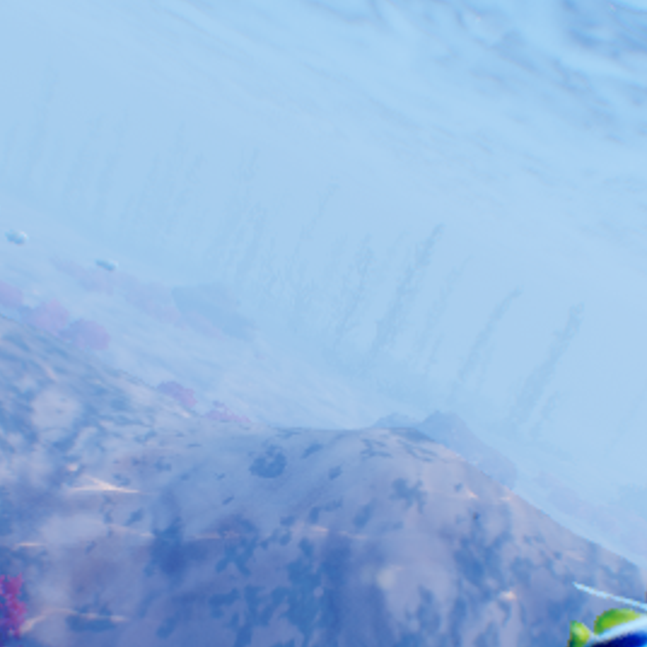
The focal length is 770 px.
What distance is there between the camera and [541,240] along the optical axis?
66.6m

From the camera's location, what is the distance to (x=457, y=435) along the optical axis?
23.2 meters

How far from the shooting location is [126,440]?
9.63m

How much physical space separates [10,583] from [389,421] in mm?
19116

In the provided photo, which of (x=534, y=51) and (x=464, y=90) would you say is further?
(x=464, y=90)

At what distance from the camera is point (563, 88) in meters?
28.3

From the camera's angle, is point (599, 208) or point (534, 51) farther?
point (599, 208)

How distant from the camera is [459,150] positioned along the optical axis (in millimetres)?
46608

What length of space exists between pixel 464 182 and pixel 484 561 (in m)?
50.0

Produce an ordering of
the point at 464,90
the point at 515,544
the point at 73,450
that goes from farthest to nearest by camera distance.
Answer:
1. the point at 464,90
2. the point at 73,450
3. the point at 515,544

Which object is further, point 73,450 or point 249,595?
point 73,450

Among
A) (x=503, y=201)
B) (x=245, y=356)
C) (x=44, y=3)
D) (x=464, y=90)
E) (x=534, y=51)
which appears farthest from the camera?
(x=44, y=3)

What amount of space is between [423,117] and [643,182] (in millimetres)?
12017

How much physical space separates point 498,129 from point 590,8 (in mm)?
16147

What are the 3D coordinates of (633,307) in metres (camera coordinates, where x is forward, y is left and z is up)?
(84.35, -31.90, 0.55)

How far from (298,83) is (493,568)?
146 feet

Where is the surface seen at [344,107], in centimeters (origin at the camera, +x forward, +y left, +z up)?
(5023, -105, 1200)

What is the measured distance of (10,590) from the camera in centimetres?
698

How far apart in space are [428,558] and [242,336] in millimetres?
26947

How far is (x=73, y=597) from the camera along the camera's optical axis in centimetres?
737

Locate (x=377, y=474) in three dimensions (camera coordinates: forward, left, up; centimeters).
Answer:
(857, -61, -174)

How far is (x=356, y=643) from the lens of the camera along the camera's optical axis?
7.27 m

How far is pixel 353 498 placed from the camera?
836 cm
